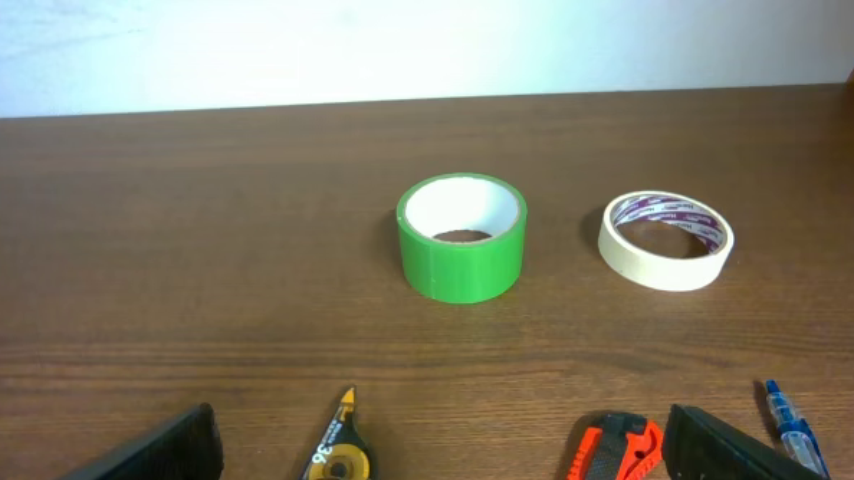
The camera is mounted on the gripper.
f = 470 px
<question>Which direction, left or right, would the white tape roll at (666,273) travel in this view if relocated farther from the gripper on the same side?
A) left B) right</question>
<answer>B</answer>
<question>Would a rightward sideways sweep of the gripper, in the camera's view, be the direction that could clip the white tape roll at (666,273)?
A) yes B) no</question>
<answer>A</answer>
